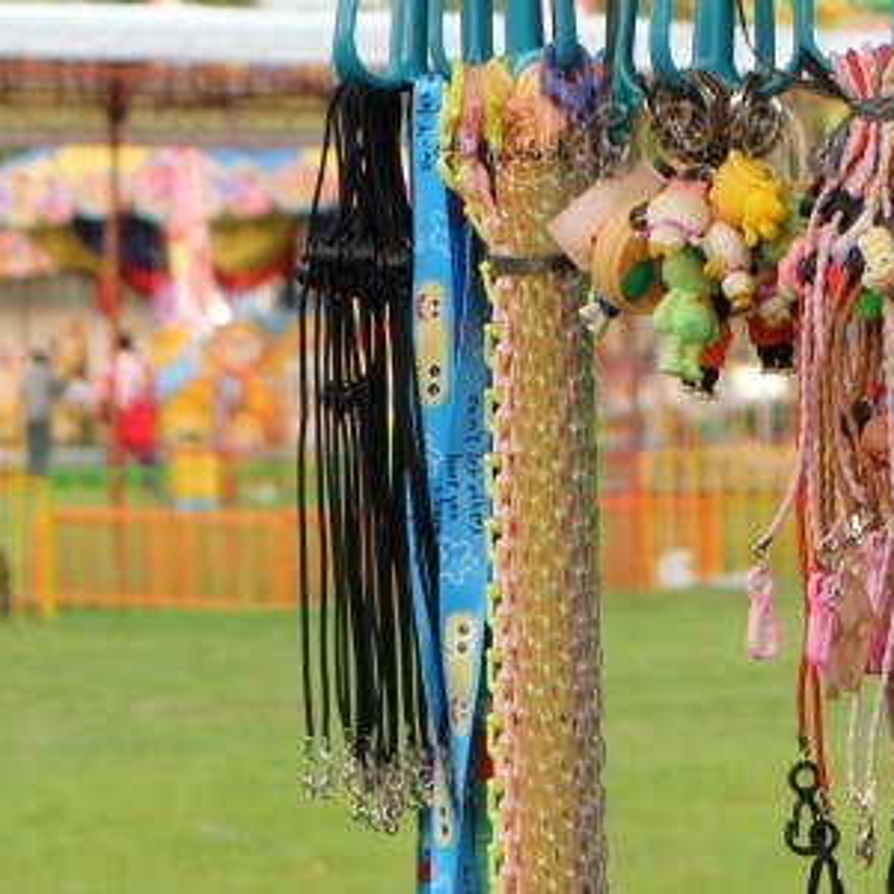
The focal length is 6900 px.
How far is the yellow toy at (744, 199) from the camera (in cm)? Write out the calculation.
Endpoints: (715, 169), (785, 226)
Physical size: about 5.6 cm
Size in pixels = sqrt((785 - 715)^2 + (226 - 169)^2) = 90 px
Depth = focal length * physical size / size in pixels = 6900 * 5.6 / 90 = 429.3 cm
